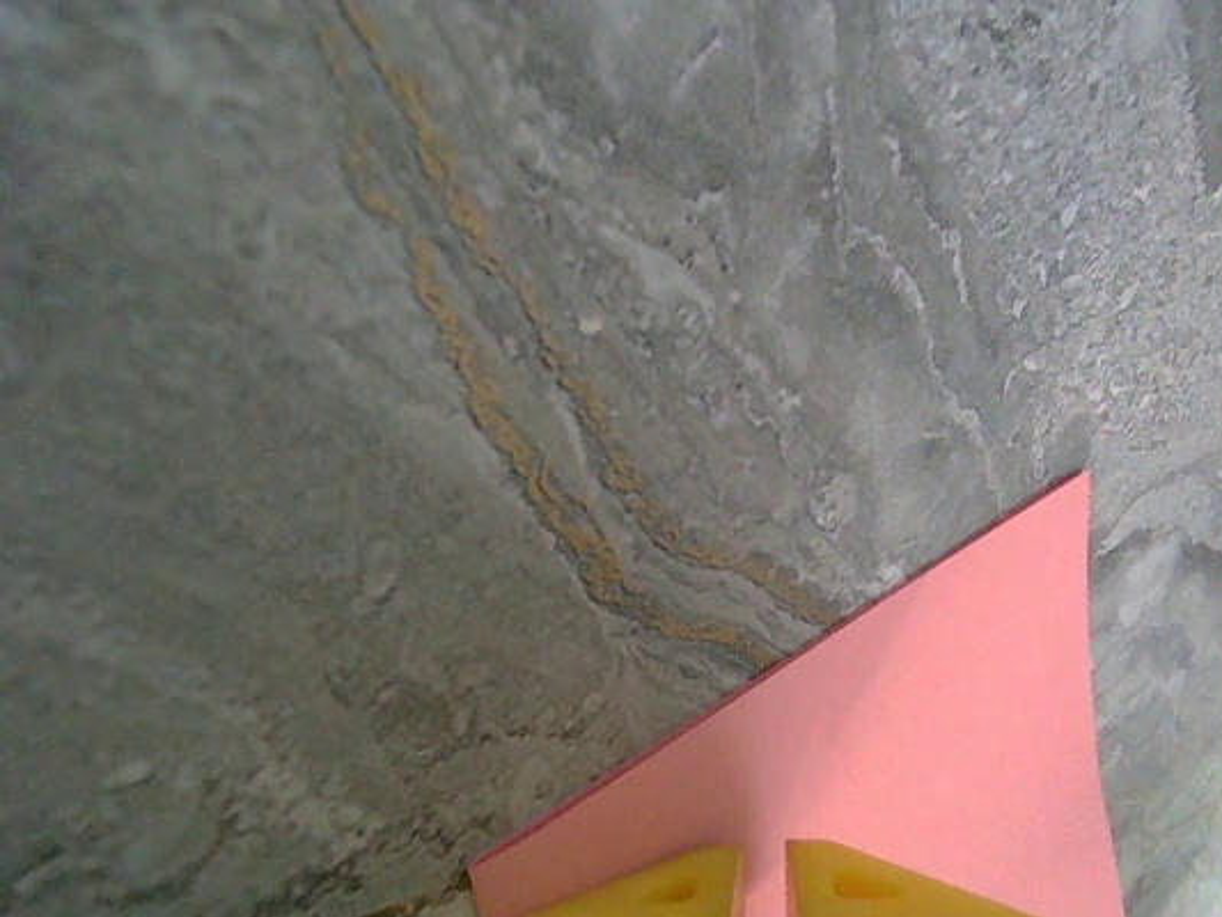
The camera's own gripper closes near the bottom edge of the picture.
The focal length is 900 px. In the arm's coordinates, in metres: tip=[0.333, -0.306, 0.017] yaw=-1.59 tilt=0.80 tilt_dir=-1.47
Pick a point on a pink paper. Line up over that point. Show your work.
Pink paper: at (925, 739)
Going straight down, the gripper lands at: (737, 876)
Error right in the image ≈ 0.034 m
Error up in the image ≈ 0.002 m
Image right, in the arm's axes = (cos(yaw), sin(yaw)) = (cos(-1.59), sin(-1.59)) = (-0.019, -1.000)
Image up, in the arm's axes = (-sin(yaw), cos(yaw)) = (1.000, -0.019)
Move = error right × image right + error up × image up = 0.034 × (-0.019, -1.000) + 0.002 × (1.000, -0.019) = (0.001, -0.034) m
New position = tip + move = (0.333, -0.306) + (0.001, -0.034) = (0.334, -0.340) m
Length of the move = √(0.001² + (-0.034)²) = 0.034 m
Lined up already (within 0.02 m)? 0.034 ≥ 0.02, so no
